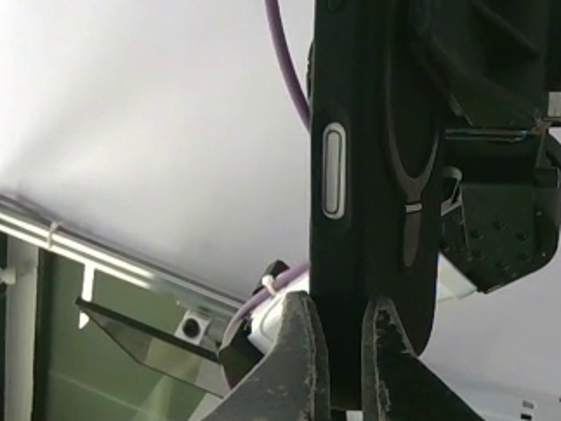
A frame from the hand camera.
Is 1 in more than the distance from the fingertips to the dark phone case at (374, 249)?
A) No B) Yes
B
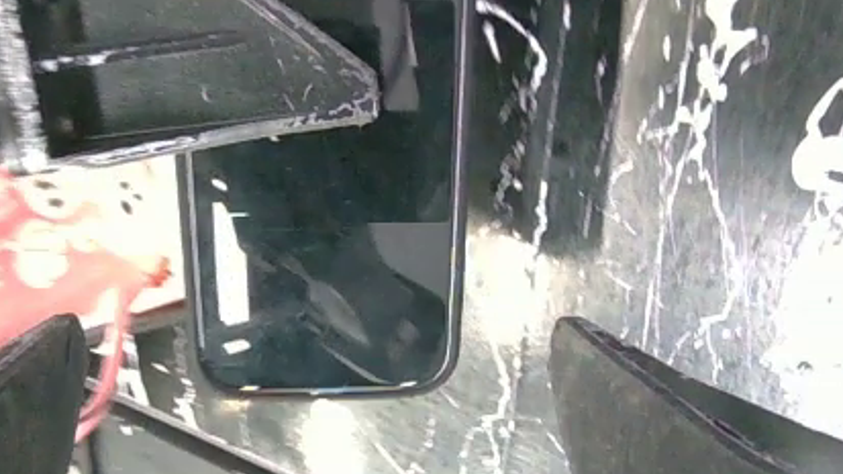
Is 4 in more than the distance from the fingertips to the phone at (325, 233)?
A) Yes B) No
A
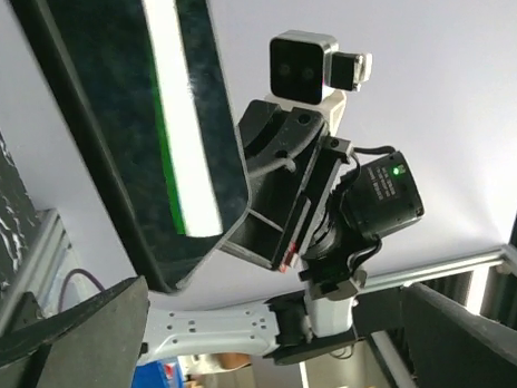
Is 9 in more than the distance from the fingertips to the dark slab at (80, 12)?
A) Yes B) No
A
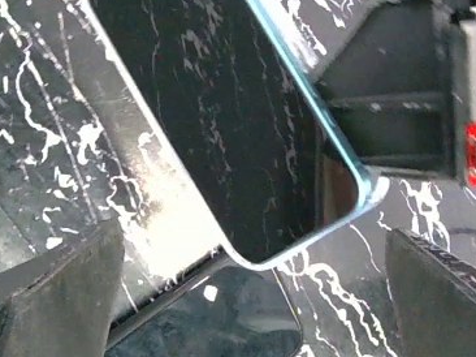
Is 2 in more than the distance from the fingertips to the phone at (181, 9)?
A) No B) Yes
A
